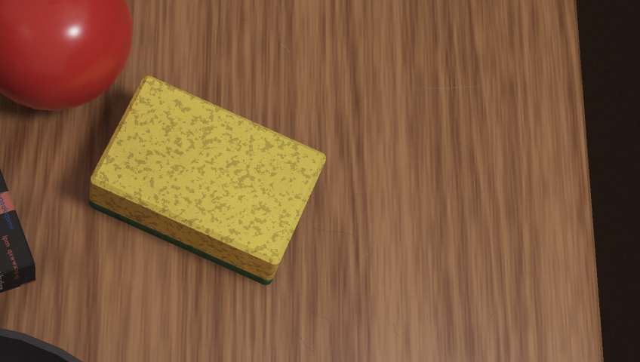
Distance (the surface at (346, 19), the sponge @ (205, 179)):
4.9 inches
lens-to-sponge @ (205, 179) distance:
24.8 inches
greater camera distance (the surface at (606, 84), the surface at (227, 90)):
the surface at (606, 84)
Euclidean distance the surface at (227, 90) to the surface at (143, 210):
3.3 inches
estimated 3D distance, the surface at (102, 168) to the surface at (32, 270):
2.0 inches
the surface at (476, 68) observed depth:
27.8 inches
